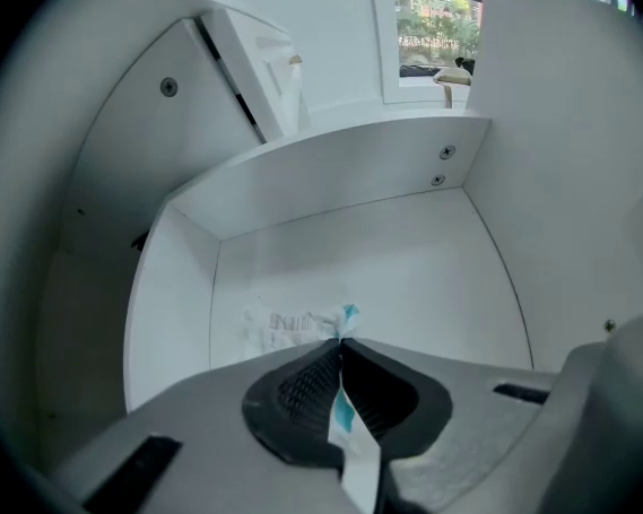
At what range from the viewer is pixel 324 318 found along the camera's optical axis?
132 mm

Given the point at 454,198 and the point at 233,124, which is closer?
the point at 233,124

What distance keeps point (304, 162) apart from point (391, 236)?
3.70 inches

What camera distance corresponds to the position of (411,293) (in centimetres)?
12.0

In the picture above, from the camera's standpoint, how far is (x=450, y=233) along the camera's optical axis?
0.127 metres

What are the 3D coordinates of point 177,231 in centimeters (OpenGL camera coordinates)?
(-13.4, 2.4, -13.5)

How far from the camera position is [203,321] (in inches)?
5.62

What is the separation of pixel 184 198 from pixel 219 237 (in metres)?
0.061

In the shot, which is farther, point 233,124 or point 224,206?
point 224,206

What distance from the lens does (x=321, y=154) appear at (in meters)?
0.113

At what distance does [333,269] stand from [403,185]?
100 millimetres

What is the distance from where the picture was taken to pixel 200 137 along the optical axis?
0.106 metres

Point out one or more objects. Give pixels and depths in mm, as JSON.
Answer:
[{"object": "drawer", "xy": [347, 189], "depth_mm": 142}]

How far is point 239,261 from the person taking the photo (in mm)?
172

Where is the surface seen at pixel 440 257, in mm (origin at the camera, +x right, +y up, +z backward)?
(98, 0, -123)

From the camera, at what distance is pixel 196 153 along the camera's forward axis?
11.6 cm

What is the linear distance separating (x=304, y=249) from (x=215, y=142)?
0.396 ft
